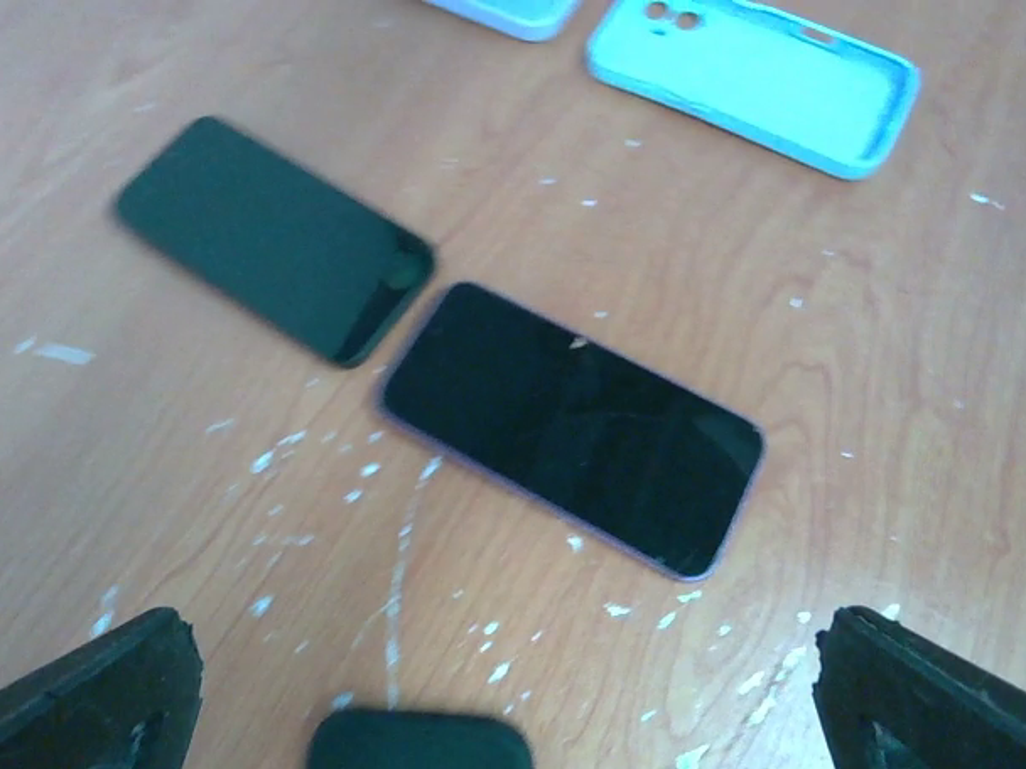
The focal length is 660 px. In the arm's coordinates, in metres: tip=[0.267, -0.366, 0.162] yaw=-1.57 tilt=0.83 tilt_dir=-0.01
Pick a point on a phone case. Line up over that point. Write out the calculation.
Phone case: pixel (770, 76)
Going straight down, the gripper lands at: (503, 670)
Offset right in the picture ≈ 0.135 m
Offset up in the picture ≈ 0.279 m
Picture right, in the arm's axes = (cos(yaw), sin(yaw)) = (cos(-1.57), sin(-1.57)) = (0.001, -1.000)
Picture up, in the arm's axes = (-sin(yaw), cos(yaw)) = (1.000, 0.001)
Move = offset right × picture right + offset up × picture up = 0.135 × (0.001, -1.000) + 0.279 × (1.000, 0.001) = (0.279, -0.135) m
Target = tip + move = (0.267, -0.366) + (0.279, -0.135) = (0.546, -0.501) m
Distance to move = √(0.279² + (-0.135)²) = 0.310 m
Lined up to begin with (within 0.02 m)? 0.310 ≥ 0.02, so no
